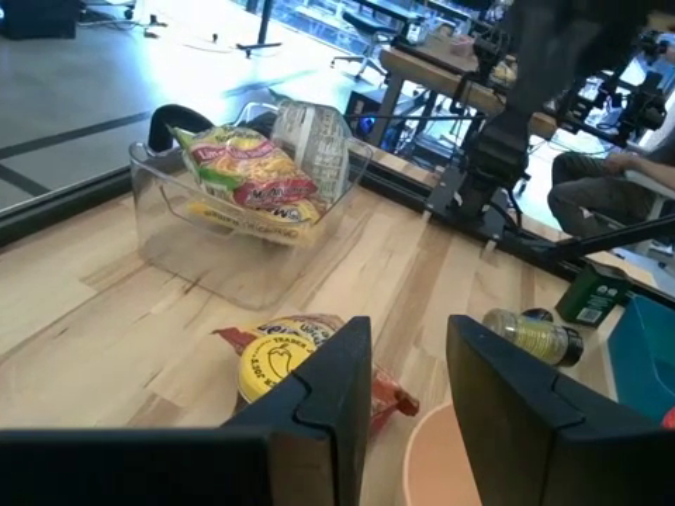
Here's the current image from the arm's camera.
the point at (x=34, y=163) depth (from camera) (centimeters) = 201.4
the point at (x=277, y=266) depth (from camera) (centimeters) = 42.0
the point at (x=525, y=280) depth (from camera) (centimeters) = 63.0
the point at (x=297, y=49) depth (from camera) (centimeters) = 473.6
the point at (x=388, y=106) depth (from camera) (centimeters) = 206.1
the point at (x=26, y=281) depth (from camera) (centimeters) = 39.0
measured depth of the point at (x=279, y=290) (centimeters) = 45.5
